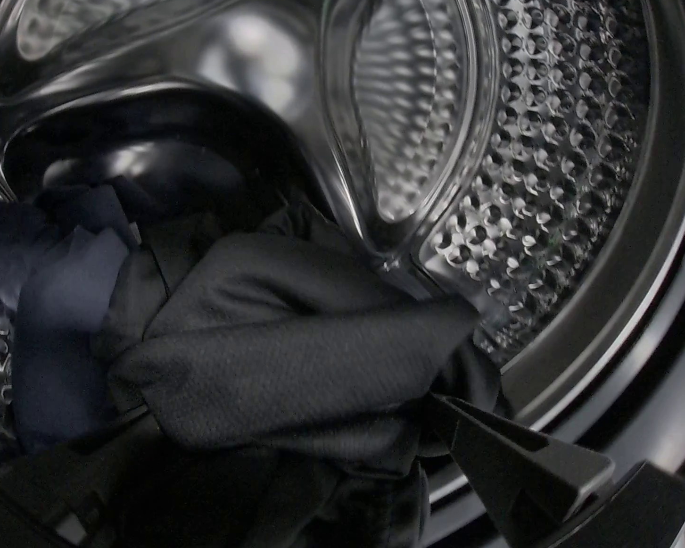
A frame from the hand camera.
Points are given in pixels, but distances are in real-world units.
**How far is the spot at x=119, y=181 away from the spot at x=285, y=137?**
About 14.5 cm

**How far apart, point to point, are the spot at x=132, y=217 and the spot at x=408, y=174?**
About 27.7 cm

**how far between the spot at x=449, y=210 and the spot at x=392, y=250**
About 7.7 cm

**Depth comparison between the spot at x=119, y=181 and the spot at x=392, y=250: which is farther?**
The spot at x=392, y=250

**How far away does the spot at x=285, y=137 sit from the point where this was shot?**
About 16.1 cm

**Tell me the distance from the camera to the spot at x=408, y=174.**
About 25.4 cm

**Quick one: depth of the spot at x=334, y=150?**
About 18.6 cm

